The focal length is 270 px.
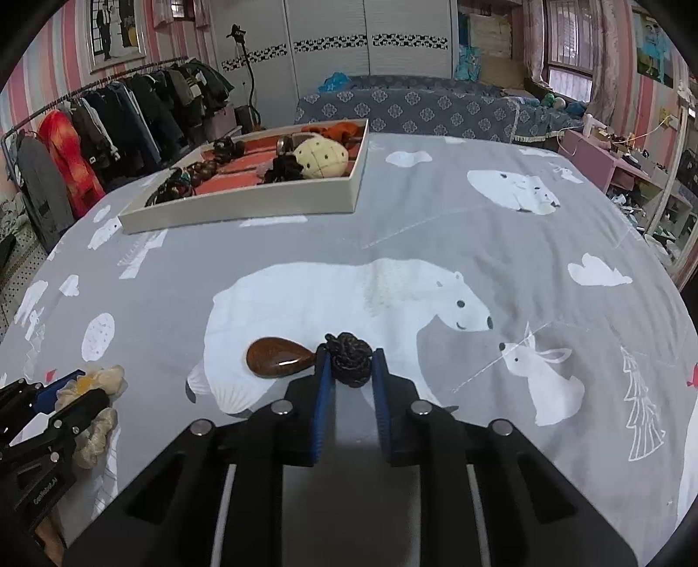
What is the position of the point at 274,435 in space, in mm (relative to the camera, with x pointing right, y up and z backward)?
(-21, -42, -65)

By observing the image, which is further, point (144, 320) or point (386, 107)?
point (386, 107)

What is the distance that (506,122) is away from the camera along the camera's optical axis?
115.7 cm

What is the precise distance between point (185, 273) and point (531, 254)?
285mm

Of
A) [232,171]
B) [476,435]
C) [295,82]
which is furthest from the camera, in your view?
[295,82]

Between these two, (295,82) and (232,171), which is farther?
(295,82)

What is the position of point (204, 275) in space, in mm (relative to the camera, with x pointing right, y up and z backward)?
(-120, 9, -199)

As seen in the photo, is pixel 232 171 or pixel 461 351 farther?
pixel 232 171

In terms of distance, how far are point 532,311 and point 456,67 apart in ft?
11.739

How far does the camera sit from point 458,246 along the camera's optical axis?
0.184 m

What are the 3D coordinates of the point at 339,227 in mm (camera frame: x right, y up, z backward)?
(-8, 49, -219)

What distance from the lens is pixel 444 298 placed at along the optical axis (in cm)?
15.4

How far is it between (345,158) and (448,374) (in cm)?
22.9

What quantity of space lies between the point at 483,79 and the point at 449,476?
374.2 cm

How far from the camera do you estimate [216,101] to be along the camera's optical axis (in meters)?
1.835

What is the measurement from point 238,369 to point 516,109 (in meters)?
1.770

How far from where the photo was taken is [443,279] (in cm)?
16.4

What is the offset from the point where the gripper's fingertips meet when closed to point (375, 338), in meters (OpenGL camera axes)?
(0.013, 0.008, -0.014)

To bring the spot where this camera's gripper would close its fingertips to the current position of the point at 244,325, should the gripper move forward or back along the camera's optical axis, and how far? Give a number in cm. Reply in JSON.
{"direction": "forward", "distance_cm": 3.1}

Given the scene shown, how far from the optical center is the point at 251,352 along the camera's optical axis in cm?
13.9

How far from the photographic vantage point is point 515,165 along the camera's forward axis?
0.283 meters

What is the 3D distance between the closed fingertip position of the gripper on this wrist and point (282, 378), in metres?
0.039

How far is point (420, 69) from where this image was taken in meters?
2.368

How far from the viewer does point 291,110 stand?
9.361 ft

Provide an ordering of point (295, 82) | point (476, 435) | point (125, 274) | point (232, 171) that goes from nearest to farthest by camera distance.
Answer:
1. point (476, 435)
2. point (125, 274)
3. point (232, 171)
4. point (295, 82)

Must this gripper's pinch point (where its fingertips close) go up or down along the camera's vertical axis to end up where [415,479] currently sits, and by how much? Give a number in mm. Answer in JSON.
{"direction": "down", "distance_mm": 47}

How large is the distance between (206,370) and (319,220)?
15.3 centimetres
